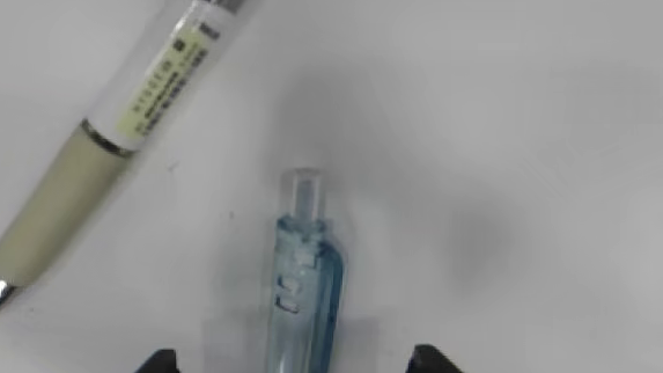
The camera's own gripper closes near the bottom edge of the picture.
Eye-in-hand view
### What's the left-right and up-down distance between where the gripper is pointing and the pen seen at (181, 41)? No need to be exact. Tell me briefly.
2 centimeters left and 6 centimeters up, then it's aligned.

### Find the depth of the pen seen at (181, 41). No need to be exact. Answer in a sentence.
Its depth is about 11 centimeters.

